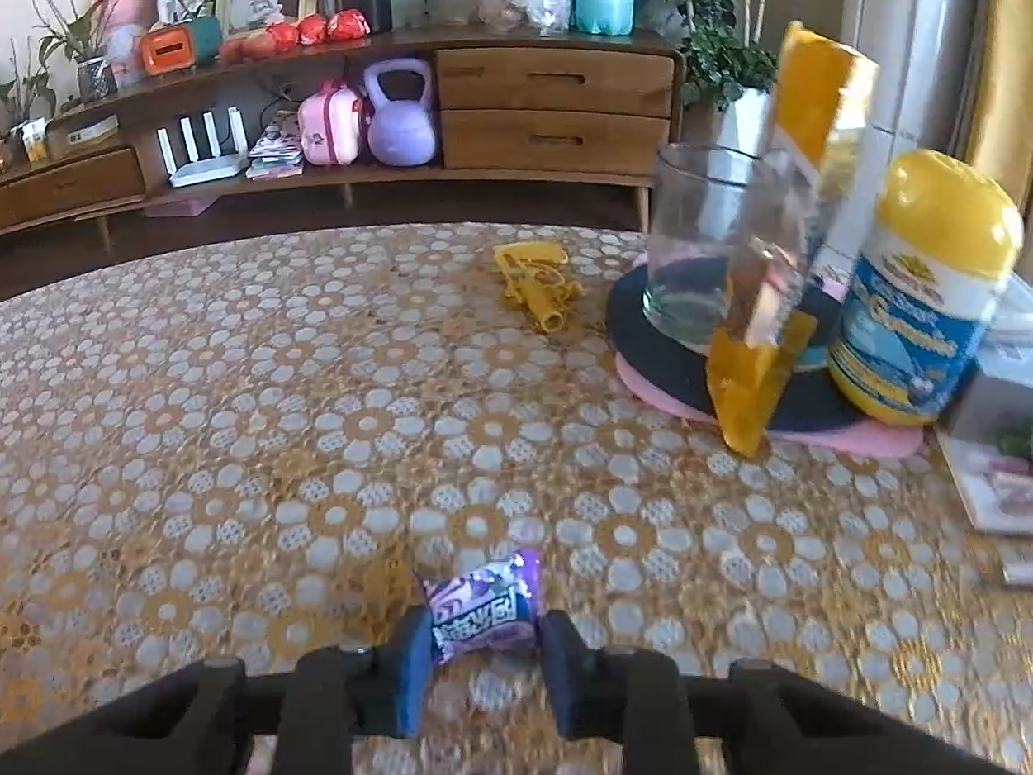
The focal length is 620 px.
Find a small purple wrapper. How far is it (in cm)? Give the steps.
Location: (485, 607)
Endpoints: (480, 569), (495, 649)
Size in the image = √((495 - 480)² + (649 - 569)²) = 81 px
True size ≈ 1.8 cm
Depth = focal length · true size / size in the image = 620 · 1.8 / 81 = 13.8 cm
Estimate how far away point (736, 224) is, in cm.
20.3
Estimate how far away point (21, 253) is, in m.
1.660
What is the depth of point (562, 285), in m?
0.293
